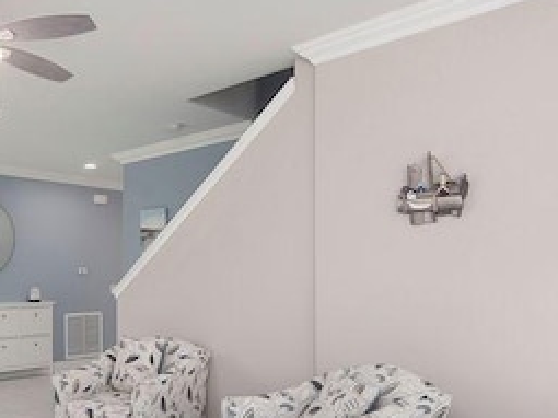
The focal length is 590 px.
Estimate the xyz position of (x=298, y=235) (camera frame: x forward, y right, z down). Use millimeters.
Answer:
(3783, 96, 179)

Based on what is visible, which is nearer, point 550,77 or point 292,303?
point 550,77

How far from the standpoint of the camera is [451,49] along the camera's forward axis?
3309 mm

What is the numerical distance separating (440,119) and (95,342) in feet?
19.6

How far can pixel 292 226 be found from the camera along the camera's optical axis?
382 centimetres

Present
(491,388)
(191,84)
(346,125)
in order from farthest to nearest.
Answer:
(191,84) → (346,125) → (491,388)

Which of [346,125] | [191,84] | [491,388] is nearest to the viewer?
[491,388]

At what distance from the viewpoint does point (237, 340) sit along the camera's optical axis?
3992 millimetres

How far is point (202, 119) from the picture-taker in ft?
17.4

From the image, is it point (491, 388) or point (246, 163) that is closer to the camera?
point (491, 388)

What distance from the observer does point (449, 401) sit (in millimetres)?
2754

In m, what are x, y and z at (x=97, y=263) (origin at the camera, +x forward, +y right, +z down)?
(7.91, -2.55, 0.76)

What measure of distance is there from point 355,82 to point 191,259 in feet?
5.48

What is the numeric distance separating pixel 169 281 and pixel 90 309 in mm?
3795

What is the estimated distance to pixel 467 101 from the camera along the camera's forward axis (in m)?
3.22

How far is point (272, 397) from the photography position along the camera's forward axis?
312 centimetres

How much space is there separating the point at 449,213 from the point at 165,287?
2.23 m

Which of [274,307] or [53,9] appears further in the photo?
[274,307]

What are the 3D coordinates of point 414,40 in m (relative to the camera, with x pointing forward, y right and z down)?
(3.43, 0.67, -0.86)

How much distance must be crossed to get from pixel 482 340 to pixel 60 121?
383 cm

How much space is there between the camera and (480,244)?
3.10 metres

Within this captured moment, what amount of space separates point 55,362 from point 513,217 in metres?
6.05

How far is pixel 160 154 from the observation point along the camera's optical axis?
6.14 metres
